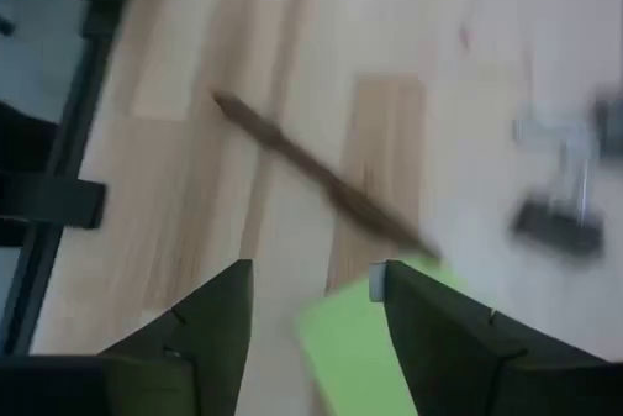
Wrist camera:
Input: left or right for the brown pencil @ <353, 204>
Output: Right, I think.
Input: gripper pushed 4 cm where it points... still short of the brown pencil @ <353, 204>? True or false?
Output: true
